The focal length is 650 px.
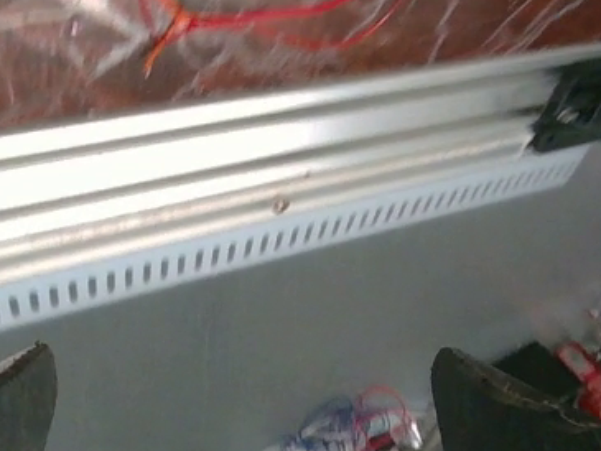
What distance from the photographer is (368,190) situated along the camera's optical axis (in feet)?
1.40

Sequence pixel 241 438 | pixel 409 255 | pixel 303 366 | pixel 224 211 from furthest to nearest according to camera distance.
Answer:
pixel 241 438, pixel 303 366, pixel 409 255, pixel 224 211

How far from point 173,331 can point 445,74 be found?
23.7 cm

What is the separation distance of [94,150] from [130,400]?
0.765 ft

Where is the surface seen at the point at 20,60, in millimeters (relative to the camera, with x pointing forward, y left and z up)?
(259, 114, 68)

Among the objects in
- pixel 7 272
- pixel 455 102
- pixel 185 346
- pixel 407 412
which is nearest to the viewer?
pixel 7 272

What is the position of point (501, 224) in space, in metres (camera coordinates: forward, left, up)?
(0.548, -0.165, 0.000)

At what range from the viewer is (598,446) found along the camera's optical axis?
87mm

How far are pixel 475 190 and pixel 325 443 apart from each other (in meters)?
0.33

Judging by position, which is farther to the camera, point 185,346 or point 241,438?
point 241,438

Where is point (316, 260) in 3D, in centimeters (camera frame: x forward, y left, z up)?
(45.5, -1.1, -2.5)

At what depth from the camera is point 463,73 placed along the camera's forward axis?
40.0cm

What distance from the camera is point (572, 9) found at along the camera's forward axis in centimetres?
40.9

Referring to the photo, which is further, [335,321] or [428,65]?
[335,321]

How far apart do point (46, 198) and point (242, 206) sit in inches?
4.47

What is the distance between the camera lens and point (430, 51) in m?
0.37

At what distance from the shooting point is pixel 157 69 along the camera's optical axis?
0.29 meters

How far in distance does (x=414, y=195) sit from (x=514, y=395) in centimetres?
35.0

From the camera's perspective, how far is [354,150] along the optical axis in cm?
39.7

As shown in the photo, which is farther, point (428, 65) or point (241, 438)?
point (241, 438)

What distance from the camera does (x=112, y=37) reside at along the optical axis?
0.27 m

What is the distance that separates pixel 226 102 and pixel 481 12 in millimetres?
154

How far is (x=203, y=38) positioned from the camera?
0.970 ft
